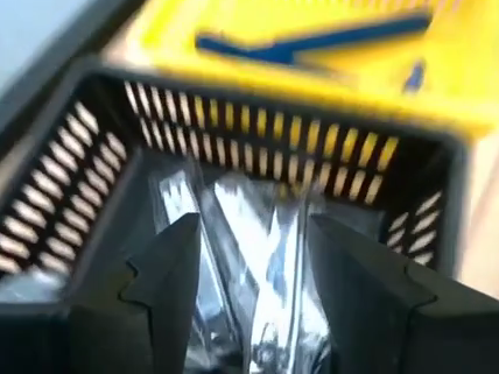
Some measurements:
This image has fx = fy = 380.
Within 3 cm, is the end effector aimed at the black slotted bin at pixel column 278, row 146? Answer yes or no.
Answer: Yes
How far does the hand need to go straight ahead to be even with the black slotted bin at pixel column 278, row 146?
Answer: 55 mm
